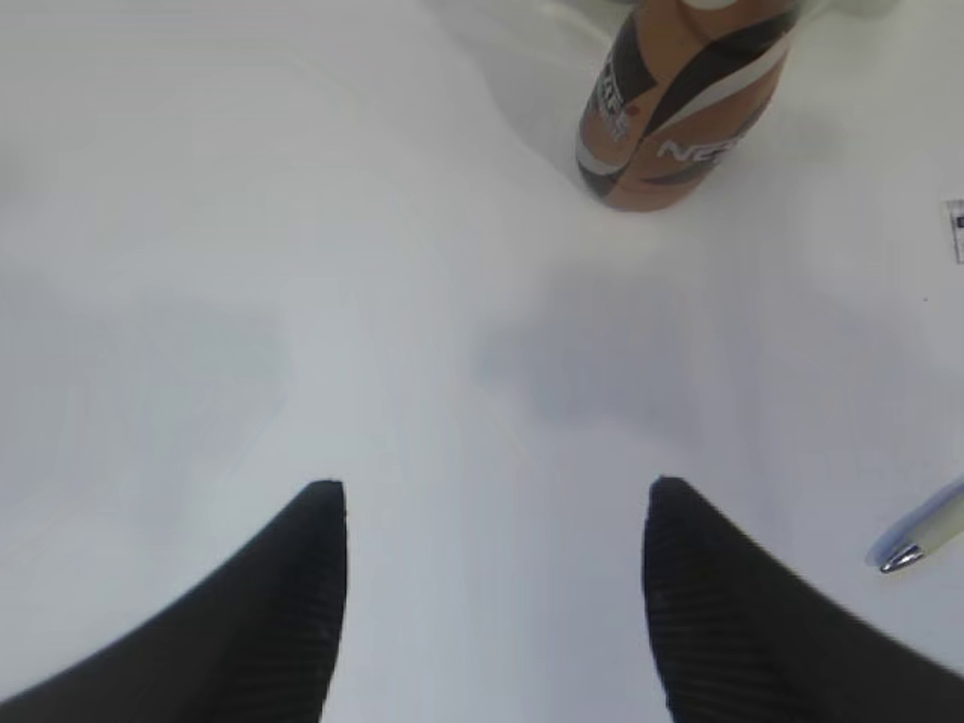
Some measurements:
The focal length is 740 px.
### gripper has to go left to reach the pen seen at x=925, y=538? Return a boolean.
False

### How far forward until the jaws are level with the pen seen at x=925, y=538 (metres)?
0.151

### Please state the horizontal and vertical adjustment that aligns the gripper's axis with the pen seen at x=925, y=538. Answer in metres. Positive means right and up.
0.174, -0.110

